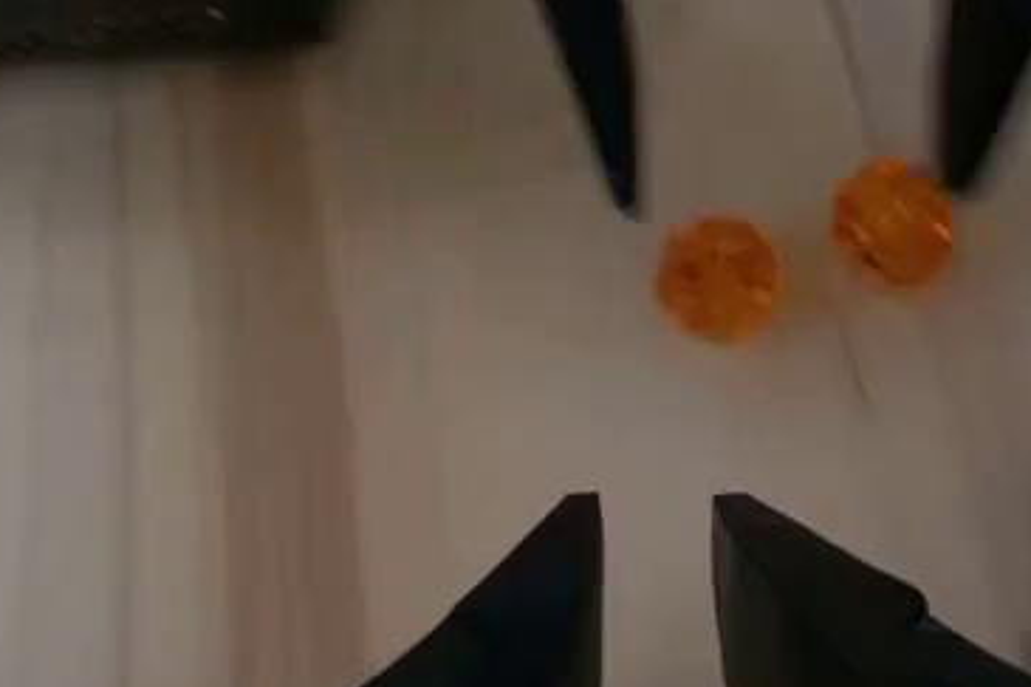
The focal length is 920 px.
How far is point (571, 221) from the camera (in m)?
0.185
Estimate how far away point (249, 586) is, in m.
0.174
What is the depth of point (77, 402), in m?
0.194
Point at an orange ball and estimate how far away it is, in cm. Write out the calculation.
Position in the image: (894, 210)
Edges: (894, 162), (894, 284)
Span in the image = 284 - 162 = 122 px
Physical span ≈ 2.2 cm
Distance from the camera = focal length * physical span / span in the image = 920 * 2.2 / 122 = 16.6 cm
